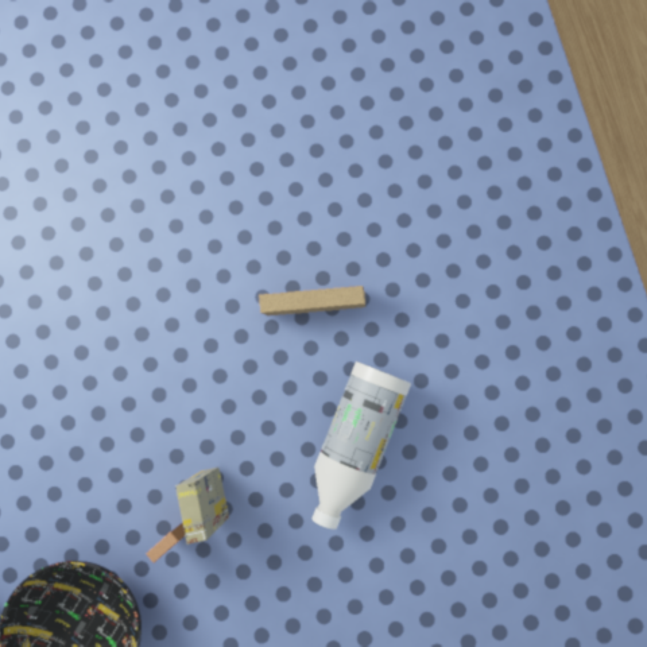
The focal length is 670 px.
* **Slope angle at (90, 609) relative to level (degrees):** 0
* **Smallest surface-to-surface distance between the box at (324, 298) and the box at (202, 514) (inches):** 7.5
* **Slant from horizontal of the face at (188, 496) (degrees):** 0
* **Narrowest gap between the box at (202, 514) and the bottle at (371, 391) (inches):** 4.1
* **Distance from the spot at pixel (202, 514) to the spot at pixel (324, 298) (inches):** 10.5
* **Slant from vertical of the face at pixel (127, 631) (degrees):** 49
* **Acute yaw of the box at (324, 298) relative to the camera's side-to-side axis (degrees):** 5
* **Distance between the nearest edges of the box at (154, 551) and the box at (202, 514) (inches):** 0.6
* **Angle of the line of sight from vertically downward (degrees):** 6
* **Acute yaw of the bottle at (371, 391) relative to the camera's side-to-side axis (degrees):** 68
